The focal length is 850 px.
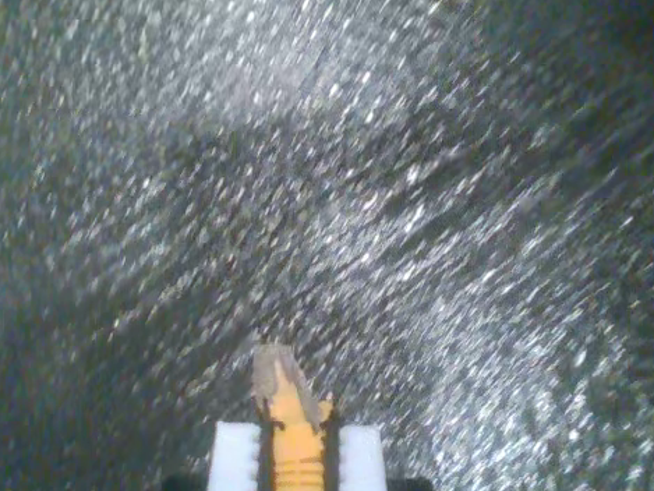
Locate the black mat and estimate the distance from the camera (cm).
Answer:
(407, 182), 33.2 cm

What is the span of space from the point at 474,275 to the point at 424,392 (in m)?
0.050

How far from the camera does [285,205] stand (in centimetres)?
33.1

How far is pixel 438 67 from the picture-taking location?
33.3cm

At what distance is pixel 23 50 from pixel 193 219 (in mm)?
92

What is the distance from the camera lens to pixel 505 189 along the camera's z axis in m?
0.332

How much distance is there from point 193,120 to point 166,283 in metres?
0.065

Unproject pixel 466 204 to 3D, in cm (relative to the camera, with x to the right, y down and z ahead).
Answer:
(5.4, -1.6, 33.2)

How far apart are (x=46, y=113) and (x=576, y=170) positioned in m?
0.207

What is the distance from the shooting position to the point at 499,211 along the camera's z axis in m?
0.332

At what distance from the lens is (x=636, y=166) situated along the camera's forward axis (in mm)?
334

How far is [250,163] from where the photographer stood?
0.332 metres

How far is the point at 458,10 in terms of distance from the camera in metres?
0.333

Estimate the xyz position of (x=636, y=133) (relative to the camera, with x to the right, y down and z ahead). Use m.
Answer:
(0.119, -0.043, 0.334)

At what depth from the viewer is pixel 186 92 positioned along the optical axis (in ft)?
1.087
